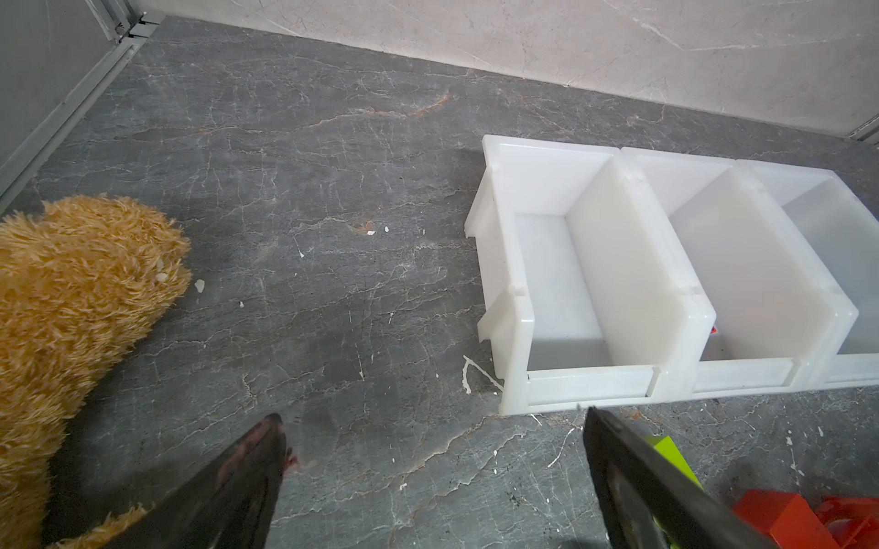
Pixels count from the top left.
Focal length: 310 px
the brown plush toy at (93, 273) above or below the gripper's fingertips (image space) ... above
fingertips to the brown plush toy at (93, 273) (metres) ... 0.172
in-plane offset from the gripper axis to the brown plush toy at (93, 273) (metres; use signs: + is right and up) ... -0.159, 0.020
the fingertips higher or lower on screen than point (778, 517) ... higher
